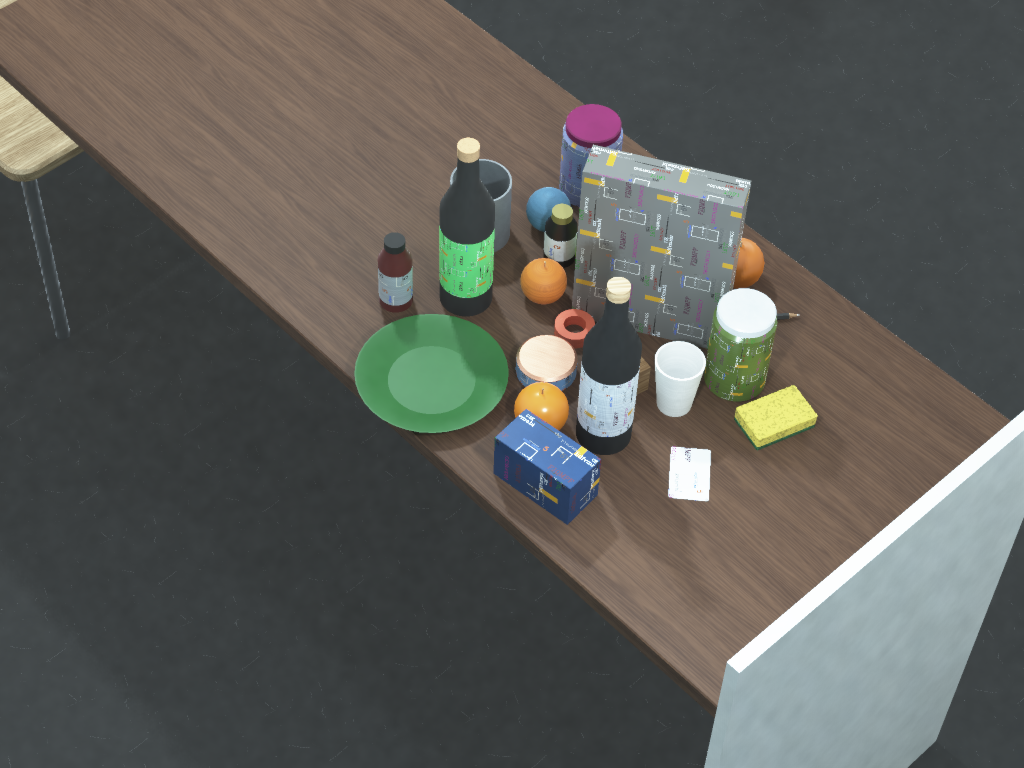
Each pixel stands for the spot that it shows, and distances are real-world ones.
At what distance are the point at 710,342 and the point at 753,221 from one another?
4.788 feet

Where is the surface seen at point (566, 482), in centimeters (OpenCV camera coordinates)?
(7.0, 12.7, 258.2)

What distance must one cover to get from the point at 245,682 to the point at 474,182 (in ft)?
3.761

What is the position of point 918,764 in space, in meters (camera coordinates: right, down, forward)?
(0.681, 0.638, 3.363)

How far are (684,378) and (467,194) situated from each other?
1.288ft

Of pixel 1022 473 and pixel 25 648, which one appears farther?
pixel 25 648

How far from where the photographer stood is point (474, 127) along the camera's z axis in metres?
3.107

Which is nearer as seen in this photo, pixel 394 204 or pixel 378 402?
pixel 378 402

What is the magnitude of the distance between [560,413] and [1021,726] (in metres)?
1.210

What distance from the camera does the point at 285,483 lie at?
12.109ft

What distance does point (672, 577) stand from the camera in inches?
102.04

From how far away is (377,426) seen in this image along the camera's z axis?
378.0cm

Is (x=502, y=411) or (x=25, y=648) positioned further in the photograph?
(x=25, y=648)

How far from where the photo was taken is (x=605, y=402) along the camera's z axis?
2.625 metres

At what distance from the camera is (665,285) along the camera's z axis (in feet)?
9.065

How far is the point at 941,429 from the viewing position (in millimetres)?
2758

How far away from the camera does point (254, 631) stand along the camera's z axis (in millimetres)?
3489
